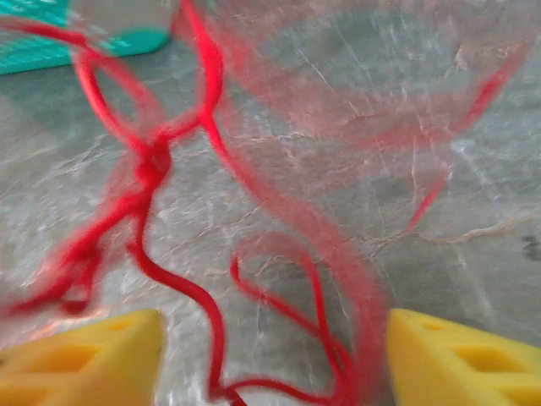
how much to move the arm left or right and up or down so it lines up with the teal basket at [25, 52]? 149 millimetres to the left / 66 millimetres up
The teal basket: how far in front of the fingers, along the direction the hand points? 147 millimetres
